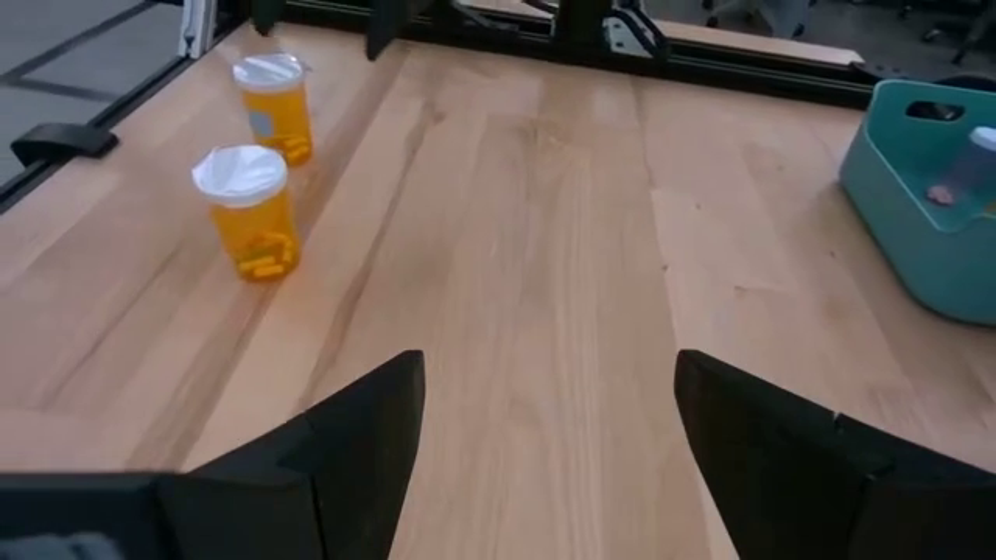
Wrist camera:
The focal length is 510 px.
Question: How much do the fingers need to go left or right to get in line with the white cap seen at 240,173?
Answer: It's 14.5 cm left.

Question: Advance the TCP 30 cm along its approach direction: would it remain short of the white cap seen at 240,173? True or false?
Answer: False.

